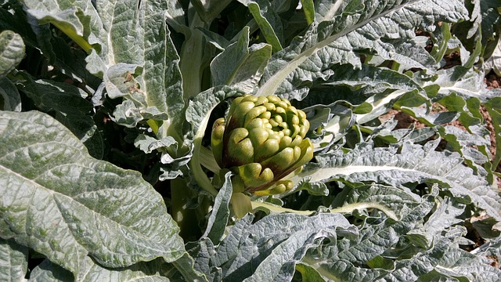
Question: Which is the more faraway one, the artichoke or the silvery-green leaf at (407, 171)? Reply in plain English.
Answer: The silvery-green leaf is deeper.

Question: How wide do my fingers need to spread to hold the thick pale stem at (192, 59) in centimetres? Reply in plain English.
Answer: Just about 2.2 centimetres.

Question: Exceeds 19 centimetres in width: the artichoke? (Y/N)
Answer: N

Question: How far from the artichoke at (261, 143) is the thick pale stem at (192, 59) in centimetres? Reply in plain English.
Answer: Just about 15.6 centimetres.

